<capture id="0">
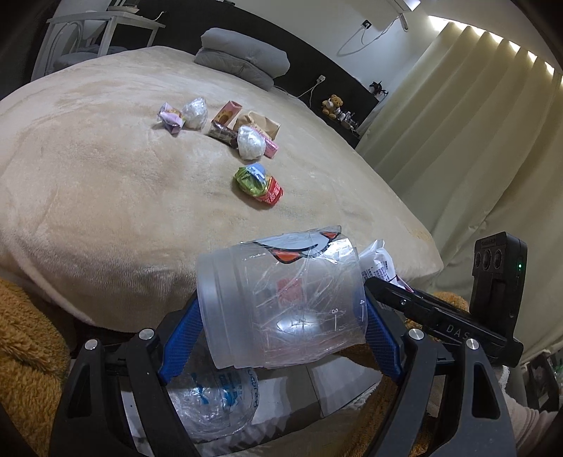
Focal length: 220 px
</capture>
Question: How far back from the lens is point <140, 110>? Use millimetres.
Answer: Around 252 mm.

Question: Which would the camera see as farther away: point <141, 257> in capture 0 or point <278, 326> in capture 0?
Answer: Point <141, 257> in capture 0.

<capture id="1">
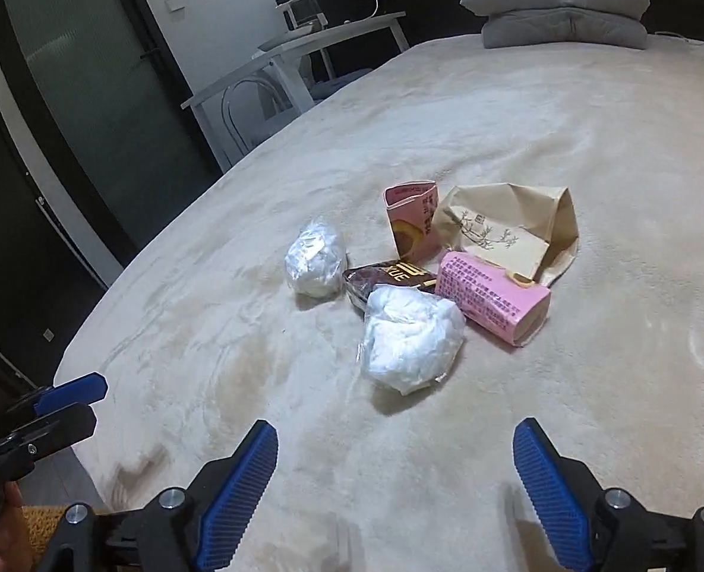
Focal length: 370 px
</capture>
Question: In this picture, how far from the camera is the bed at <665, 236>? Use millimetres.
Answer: Around 190 mm.

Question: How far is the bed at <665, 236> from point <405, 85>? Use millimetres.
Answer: Around 784 mm.

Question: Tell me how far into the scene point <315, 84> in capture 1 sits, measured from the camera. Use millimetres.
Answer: Around 1908 mm.

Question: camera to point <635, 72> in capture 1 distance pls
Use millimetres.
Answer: Around 492 mm.

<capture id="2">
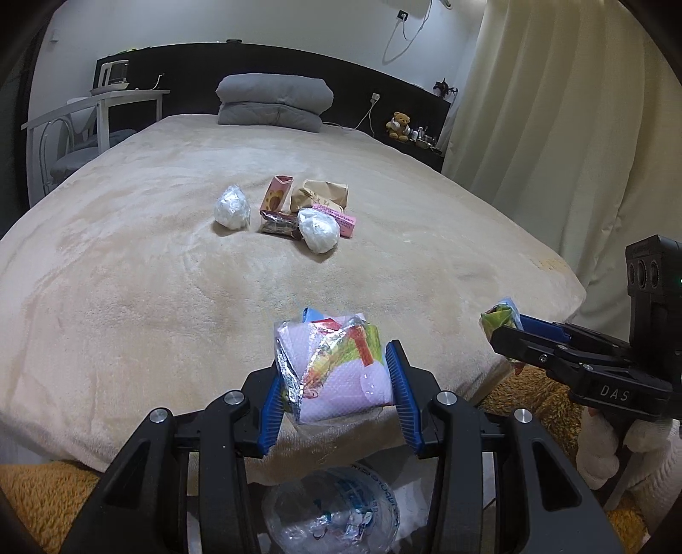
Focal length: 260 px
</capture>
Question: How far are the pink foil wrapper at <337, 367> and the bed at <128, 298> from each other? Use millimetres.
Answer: Around 208 mm.

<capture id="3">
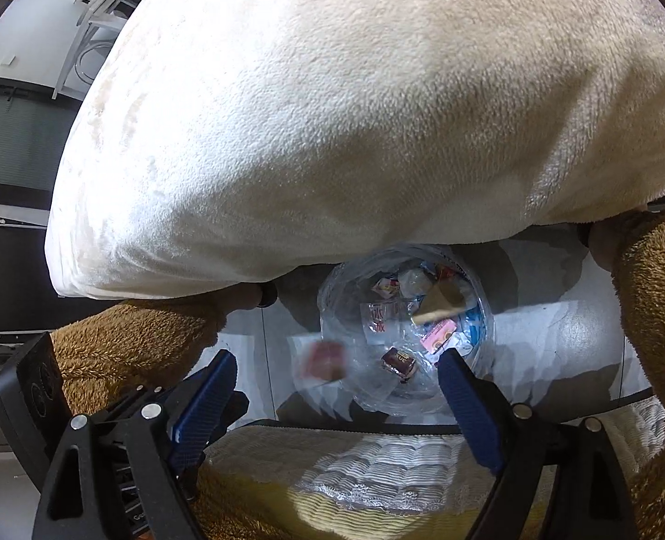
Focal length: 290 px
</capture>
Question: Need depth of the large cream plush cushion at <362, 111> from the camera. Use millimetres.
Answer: Around 78 mm.

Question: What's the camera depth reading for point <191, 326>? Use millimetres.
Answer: Around 366 mm.

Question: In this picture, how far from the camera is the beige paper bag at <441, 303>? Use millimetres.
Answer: Around 442 mm.

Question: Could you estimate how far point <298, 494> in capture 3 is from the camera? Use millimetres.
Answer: Around 248 mm.

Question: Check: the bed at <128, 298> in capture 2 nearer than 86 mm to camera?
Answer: No.

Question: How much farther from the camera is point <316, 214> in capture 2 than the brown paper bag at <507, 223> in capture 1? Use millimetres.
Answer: 82 mm.

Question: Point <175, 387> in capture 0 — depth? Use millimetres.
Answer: Around 384 mm.

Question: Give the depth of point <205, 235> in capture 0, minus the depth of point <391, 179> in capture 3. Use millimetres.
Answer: 110 mm.

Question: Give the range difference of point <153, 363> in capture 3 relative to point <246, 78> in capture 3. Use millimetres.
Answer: Around 208 mm.

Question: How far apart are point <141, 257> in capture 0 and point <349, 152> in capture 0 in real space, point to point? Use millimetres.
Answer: Around 1023 mm.

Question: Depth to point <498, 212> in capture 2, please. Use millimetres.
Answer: Around 825 mm.

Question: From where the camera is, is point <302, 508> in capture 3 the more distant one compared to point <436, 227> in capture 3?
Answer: Yes.

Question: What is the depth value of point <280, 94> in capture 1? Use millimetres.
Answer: Around 1625 mm.

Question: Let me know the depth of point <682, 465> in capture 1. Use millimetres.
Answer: Around 99 mm.

